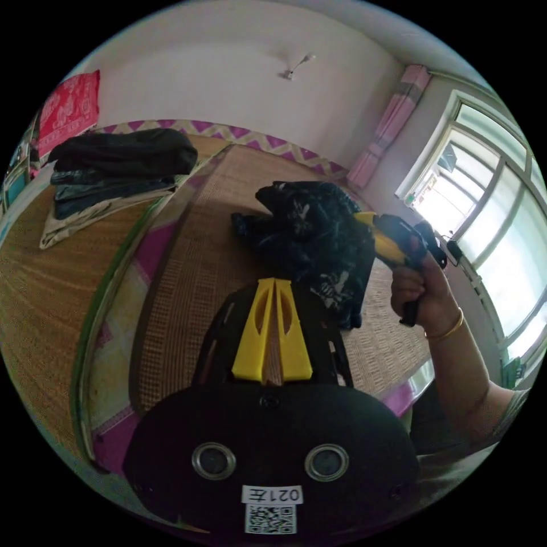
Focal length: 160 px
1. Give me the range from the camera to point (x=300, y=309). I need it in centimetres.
9.2 cm, roughly.
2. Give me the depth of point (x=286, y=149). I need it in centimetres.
132.3 cm from the camera.
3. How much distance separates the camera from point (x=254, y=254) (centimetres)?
33.5 cm.
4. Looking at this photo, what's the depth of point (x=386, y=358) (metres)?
It's 0.299 m away.
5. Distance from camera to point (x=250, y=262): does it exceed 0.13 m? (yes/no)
yes
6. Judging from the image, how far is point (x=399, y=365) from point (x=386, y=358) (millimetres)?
Close to 60 mm.
